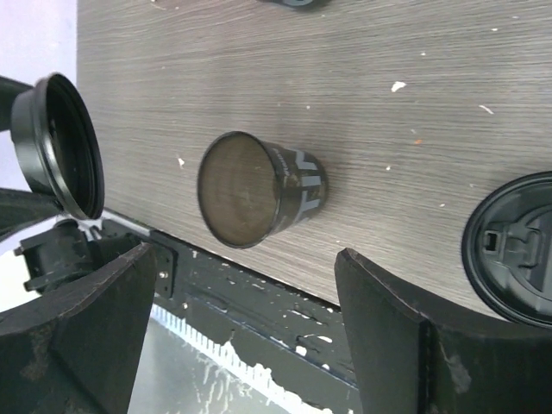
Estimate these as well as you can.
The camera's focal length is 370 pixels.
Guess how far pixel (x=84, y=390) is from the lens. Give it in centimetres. 8 cm.
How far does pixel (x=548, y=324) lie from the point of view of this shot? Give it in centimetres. 22 cm.
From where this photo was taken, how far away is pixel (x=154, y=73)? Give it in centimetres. 49 cm.
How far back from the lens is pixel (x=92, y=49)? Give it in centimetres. 60 cm.
